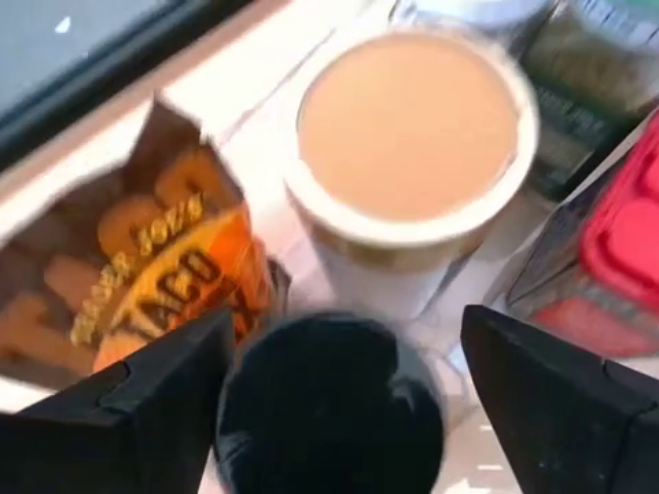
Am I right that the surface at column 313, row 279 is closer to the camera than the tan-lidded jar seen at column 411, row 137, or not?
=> no
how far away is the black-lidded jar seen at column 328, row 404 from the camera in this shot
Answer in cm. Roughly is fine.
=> It's roughly 8 cm from the lens.
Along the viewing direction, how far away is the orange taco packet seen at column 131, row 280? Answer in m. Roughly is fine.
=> Close to 0.12 m.
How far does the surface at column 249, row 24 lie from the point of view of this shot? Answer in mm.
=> Roughly 262 mm.
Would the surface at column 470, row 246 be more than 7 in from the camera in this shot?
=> no
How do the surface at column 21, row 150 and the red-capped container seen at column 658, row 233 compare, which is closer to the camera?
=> The red-capped container seen at column 658, row 233 is closer to the camera.
